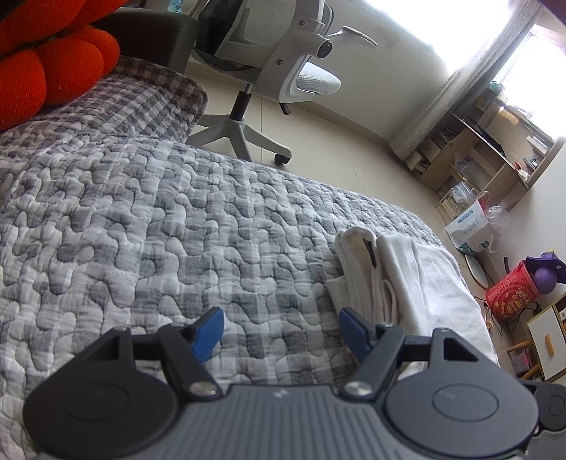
<question>What distance separates the point at column 289, row 192 from the point at column 111, row 380 in centimeters? Roughly is fine. Reply in plain English.</question>
<answer>Measured point to point, the point at column 289, row 192 and the point at column 111, row 380 are 27 cm apart.</answer>
<question>The point at column 477, row 210 vs the point at column 289, row 192: is the first one farther from the camera?</question>
<answer>yes</answer>
<question>Tell me whether the point at column 458, row 102 is closer to the camera than the point at column 238, row 44.</question>
<answer>no</answer>
<question>Which of the point at column 474, row 209 or the point at column 308, row 373 is the shorter distance from the camera? Reply in plain English.</question>
<answer>In the comparison between the point at column 474, row 209 and the point at column 308, row 373, the closer to the camera is the point at column 308, row 373.</answer>
<question>Tell me the distance between the camera and the point at column 111, row 380. (Unit: centimeters) Roughly is fine. Reply in plain English.</question>
<answer>The distance between the lens and the point at column 111, row 380 is 6 cm.</answer>
<question>The point at column 458, row 102 from the point at column 308, row 373, distance in centimeters? Roughly is fine. Reply in plain English.</question>
<answer>Between the point at column 458, row 102 and the point at column 308, row 373, the distance is 265 cm.</answer>
